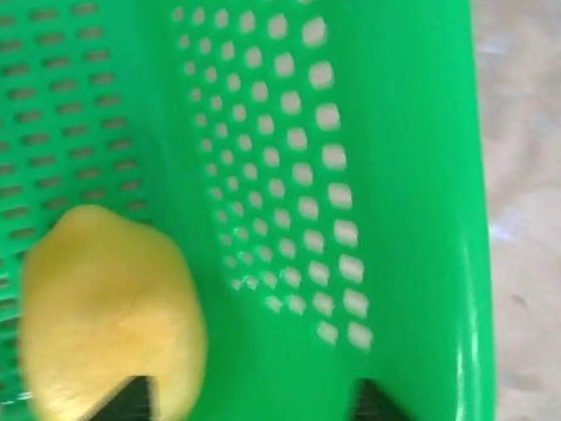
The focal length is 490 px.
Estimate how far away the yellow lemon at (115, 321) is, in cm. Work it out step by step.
True size ≈ 4.7 cm
Endpoints: (20, 326), (201, 317)
Size in pixels = sqrt((201 - 20)^2 + (326 - 317)^2) = 181 px
Distance = focal length * true size / size in pixels = 490 * 4.7 / 181 = 12.7 cm
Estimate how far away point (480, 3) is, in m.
0.178
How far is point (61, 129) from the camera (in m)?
0.150
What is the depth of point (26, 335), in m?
0.127
